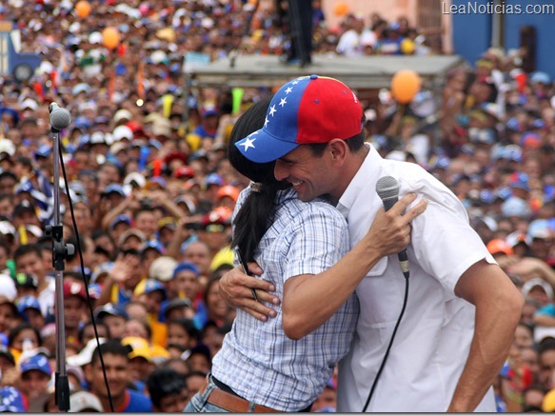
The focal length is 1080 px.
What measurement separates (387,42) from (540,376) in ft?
46.5

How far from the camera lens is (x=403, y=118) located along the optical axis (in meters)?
12.1

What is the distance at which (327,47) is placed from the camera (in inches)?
772

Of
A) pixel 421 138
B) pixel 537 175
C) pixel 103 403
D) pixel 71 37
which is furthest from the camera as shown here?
pixel 71 37

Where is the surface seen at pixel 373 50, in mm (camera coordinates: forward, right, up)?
(18515, 1651, 2698)

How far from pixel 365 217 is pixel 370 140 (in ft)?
29.3

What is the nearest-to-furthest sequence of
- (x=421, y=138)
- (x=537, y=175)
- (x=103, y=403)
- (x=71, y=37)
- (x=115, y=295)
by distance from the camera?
(x=103, y=403), (x=115, y=295), (x=537, y=175), (x=421, y=138), (x=71, y=37)

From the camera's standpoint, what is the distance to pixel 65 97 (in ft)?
39.3

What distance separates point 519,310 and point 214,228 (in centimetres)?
556

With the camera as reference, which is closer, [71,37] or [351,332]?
[351,332]

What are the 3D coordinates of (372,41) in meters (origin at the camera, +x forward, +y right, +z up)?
(19.12, 1.69, 2.96)

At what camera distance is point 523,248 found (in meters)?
7.31

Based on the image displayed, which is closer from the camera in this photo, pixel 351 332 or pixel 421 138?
pixel 351 332

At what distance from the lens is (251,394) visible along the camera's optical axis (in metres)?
2.63

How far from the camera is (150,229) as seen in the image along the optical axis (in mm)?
8289

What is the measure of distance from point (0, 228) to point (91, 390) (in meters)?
2.66

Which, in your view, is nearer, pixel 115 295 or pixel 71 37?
pixel 115 295

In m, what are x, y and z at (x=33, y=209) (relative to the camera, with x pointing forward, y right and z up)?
(8.16, -1.84, -0.01)

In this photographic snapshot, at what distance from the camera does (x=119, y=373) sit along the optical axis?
5.31 metres

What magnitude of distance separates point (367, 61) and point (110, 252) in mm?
7269

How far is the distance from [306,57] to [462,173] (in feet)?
11.5

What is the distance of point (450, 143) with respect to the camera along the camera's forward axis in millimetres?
11538

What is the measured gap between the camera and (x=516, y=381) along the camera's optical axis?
5.22 metres
